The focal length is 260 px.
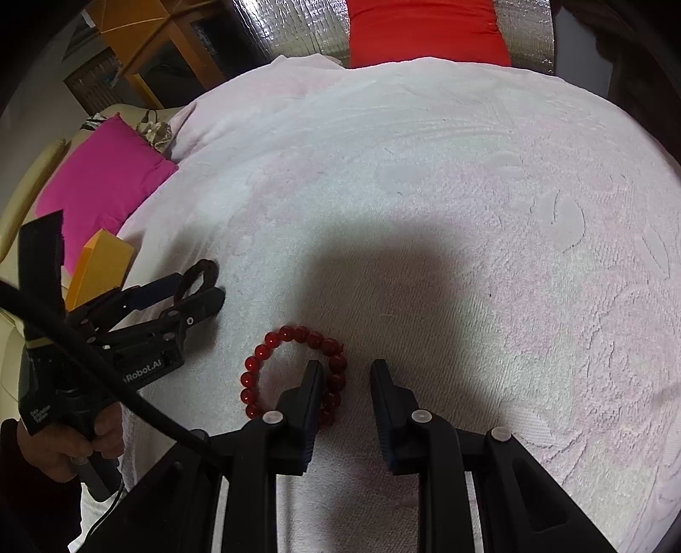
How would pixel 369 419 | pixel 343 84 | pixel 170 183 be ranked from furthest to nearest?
pixel 170 183 > pixel 343 84 > pixel 369 419

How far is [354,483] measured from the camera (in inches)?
3.93

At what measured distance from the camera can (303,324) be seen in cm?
14.4

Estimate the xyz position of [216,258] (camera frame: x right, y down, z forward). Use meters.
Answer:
(-0.109, -0.036, 0.201)

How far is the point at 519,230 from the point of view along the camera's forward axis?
4.98 inches

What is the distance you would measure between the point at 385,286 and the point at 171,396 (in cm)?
17.2

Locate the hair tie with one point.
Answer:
(197,277)

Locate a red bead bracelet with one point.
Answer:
(272, 374)

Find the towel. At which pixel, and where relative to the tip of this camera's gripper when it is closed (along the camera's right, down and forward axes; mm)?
(468, 212), offset (74, -90, 12)

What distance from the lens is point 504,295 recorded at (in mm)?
115

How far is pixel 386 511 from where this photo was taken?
89 millimetres

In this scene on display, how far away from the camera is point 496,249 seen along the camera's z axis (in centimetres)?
12.7

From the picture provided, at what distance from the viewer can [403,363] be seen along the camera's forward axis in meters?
0.118

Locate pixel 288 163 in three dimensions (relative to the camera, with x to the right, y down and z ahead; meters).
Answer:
(-0.056, -0.135, 0.229)

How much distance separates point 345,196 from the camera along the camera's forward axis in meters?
0.178

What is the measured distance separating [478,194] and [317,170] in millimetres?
133

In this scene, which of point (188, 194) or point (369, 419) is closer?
point (369, 419)

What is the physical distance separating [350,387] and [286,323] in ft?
0.175

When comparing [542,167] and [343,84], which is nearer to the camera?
[542,167]

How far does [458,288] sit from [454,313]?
14mm
